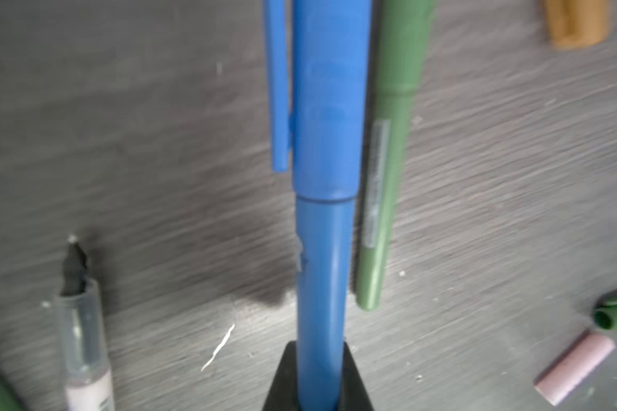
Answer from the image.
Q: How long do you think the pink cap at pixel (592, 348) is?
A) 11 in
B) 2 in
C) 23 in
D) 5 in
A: B) 2 in
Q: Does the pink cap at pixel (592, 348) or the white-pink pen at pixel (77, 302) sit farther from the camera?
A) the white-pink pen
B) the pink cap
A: B) the pink cap
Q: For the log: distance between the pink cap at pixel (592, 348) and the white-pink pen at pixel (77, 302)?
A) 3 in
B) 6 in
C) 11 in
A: C) 11 in
